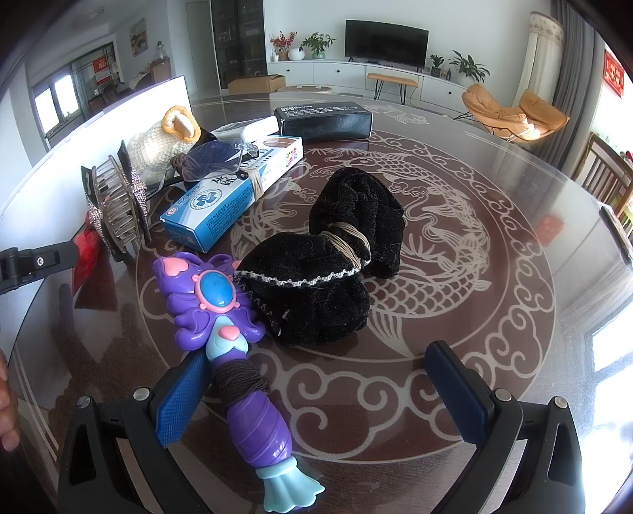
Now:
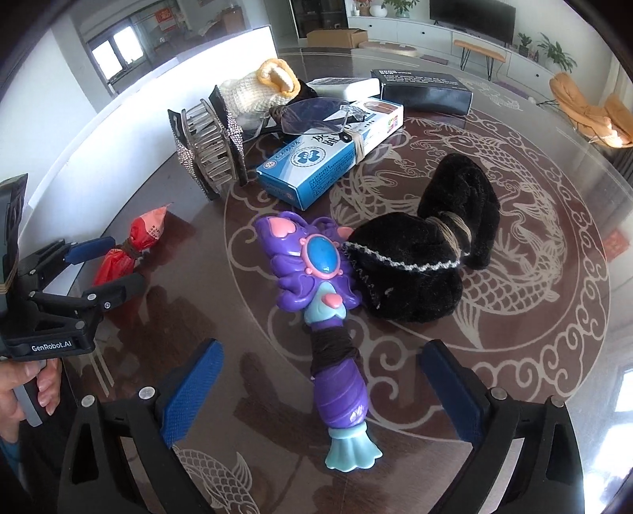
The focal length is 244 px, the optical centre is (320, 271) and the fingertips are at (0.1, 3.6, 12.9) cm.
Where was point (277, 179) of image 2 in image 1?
[177, 224]
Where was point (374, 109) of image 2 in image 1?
[273, 145]
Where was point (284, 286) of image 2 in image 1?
[180, 324]
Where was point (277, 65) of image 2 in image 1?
[180, 112]
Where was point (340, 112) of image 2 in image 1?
[233, 151]
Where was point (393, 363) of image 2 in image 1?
[314, 391]
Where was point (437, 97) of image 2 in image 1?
[336, 124]
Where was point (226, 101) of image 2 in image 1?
[132, 155]
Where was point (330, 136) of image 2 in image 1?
[227, 176]
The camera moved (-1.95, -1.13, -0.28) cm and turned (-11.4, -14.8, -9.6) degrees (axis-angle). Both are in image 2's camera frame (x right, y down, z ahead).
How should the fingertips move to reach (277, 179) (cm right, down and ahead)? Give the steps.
Match in image 1: (177, 224)
Lens distortion: too large to triangulate
Estimated depth ~ 14.6 cm
Right of the camera ~ -2.7 cm
Down from the camera ~ -5.9 cm
From the fingertips = (right, down, depth) - fingertips = (-2.7, -5.9, 14.6) - (0.1, 3.6, 12.9) = (-2.8, -9.5, 1.7) cm
Is that point where the fingertips would close? no
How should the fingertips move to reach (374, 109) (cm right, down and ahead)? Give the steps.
Match in image 1: (273, 145)
Lens distortion: too large to triangulate
Estimated depth ~ 17.4 cm
Right of the camera ~ 4.7 cm
Down from the camera ~ -14.1 cm
From the fingertips = (right, down, depth) - fingertips = (4.7, -14.1, 17.4) - (0.1, 3.6, 12.9) = (4.6, -17.7, 4.5) cm
Is that point where the fingertips would close? no
